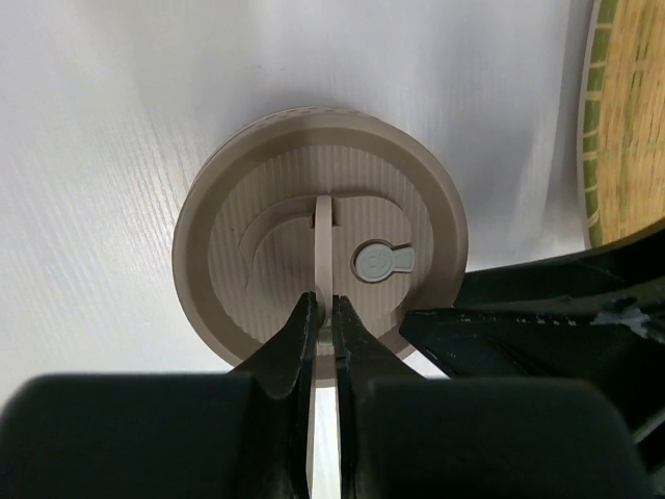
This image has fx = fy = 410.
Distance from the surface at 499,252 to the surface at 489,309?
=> ~101 millimeters
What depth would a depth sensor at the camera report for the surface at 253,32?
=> Roughly 176 millimeters.
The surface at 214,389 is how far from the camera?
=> Estimated at 40 millimeters.
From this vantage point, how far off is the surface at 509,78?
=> Depth: 200 millimeters.
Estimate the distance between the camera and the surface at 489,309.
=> Approximately 148 millimeters.
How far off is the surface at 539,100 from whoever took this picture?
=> About 207 millimeters from the camera.
